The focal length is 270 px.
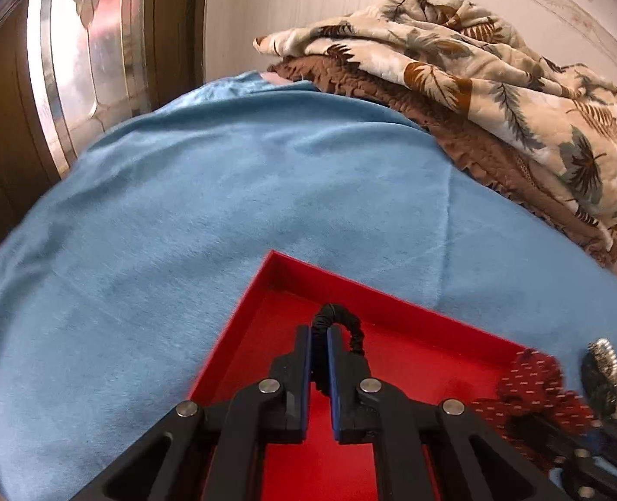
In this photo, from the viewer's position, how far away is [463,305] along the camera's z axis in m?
0.197

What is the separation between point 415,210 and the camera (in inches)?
10.79

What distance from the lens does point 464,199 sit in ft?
1.031

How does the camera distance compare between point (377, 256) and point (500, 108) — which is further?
point (500, 108)

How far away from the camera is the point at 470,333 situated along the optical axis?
0.147 metres

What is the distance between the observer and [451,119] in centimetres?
36.5

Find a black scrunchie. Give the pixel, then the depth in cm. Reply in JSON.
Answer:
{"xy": [344, 319], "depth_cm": 12.5}

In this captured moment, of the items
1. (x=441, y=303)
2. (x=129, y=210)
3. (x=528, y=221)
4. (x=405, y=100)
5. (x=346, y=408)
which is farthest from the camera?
(x=405, y=100)

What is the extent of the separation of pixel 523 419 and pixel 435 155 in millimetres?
382

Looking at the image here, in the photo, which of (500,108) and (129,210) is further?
(500,108)

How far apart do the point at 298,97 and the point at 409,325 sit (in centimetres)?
36.4

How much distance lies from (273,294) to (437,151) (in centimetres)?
36.0

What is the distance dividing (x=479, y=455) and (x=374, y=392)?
3.9 centimetres

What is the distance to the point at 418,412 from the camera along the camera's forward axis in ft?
0.208

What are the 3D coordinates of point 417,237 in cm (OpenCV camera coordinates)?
(10.6, -1.3, 24.4)

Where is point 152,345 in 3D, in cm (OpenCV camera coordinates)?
(-10.1, 5.9, 14.1)

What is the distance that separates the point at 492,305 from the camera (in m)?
0.203

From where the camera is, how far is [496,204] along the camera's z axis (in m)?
0.330
